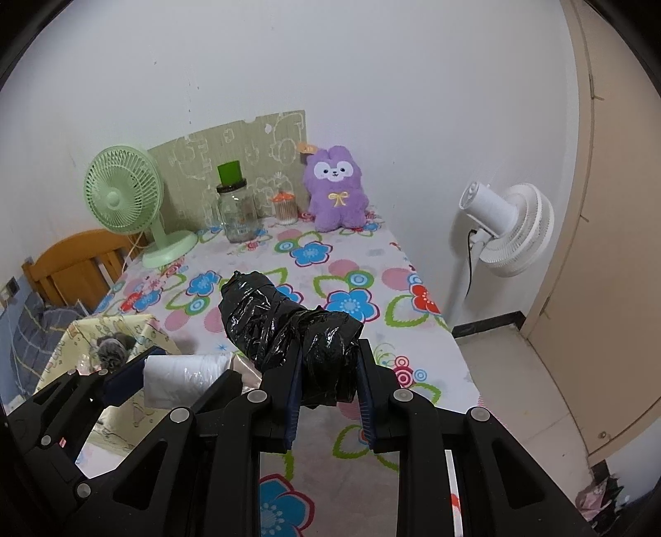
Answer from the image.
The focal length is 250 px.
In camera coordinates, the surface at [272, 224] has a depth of 639 mm.
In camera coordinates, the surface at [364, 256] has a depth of 476 mm.
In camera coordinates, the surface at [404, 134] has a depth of 584 mm.
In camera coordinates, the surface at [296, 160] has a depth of 610 mm.
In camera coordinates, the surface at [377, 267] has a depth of 442 mm.
